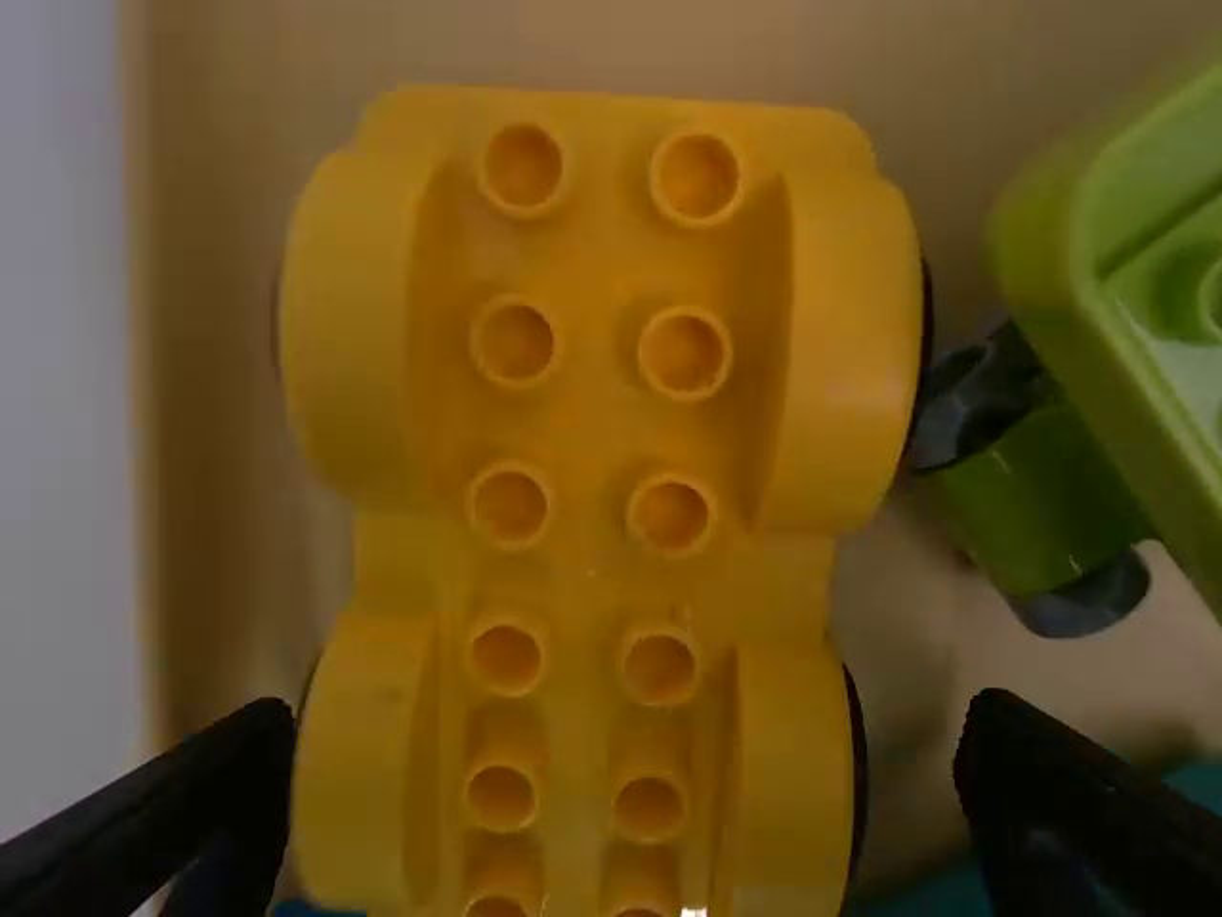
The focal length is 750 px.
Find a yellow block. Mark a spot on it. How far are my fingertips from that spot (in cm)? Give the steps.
Where the fingertips would meet: at (631, 736), depth ≈ 9.5 cm
Yellow block: at (600, 335), depth ≈ 6.8 cm
Forward = object depth − fingertip depth = 6.8 − 9.5 = -2.7 cm
Right of the fingertips ≈ -0.3 cm
Down from the fingertips ≈ -4.6 cm
Total distance = √(forward² + right² + down²) = √((-2.7)² + (-0.3)² + (-4.6)²) = 5.3 cm
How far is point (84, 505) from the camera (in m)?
0.107
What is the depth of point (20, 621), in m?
0.111
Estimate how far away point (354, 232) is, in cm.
6.1
